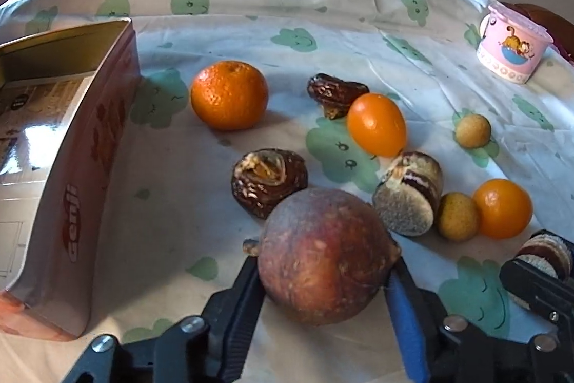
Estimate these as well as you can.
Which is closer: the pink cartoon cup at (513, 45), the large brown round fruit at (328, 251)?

That would be the large brown round fruit.

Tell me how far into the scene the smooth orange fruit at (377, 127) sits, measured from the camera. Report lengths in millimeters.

Depth: 174 millimeters.

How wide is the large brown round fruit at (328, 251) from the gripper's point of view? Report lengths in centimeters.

Maybe 4.3 centimeters.

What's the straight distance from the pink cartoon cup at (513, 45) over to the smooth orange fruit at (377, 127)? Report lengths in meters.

0.298 meters or so.

